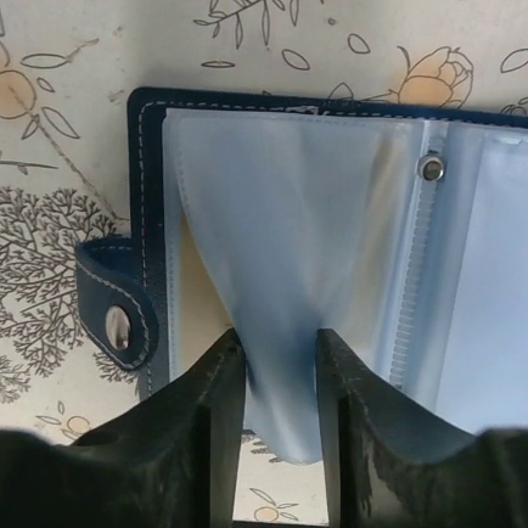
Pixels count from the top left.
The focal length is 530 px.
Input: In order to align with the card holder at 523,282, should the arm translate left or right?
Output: right
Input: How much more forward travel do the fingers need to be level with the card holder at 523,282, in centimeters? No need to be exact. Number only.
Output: 1
